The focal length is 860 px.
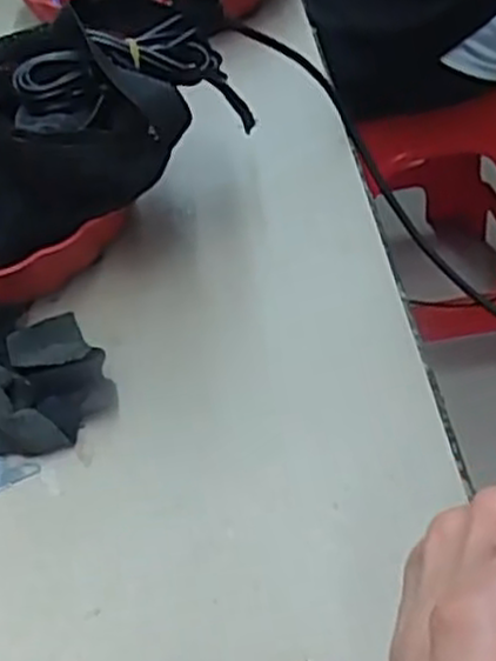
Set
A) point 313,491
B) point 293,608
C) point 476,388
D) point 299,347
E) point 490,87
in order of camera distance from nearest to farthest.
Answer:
point 293,608 < point 313,491 < point 299,347 < point 490,87 < point 476,388

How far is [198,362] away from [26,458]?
0.101 metres

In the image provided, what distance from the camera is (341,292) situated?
0.482m

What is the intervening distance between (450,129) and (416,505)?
795mm

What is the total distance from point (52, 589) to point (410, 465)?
16.4 cm

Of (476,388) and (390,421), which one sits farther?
(476,388)

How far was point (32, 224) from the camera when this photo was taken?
469 mm

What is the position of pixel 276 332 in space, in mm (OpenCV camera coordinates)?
(15, 1, 465)

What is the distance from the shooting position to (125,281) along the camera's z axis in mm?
501

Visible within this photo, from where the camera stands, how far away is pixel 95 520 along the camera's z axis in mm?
387

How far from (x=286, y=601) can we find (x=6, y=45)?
0.330 metres

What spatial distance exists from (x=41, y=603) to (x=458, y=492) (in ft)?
0.600

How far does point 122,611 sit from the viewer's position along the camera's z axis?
35.4 cm

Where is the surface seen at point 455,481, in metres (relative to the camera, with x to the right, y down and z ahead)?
(0.090, 0.065, 0.382)

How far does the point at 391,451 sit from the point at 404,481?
0.056 feet

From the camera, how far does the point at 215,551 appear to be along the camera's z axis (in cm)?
37.1

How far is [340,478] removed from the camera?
0.389 metres

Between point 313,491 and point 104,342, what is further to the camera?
point 104,342

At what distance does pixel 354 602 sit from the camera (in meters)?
0.346

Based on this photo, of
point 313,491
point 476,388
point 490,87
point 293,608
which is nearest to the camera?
point 293,608

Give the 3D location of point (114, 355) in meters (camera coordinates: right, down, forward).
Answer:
(-0.071, 0.013, 0.459)

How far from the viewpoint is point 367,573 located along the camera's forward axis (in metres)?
0.356
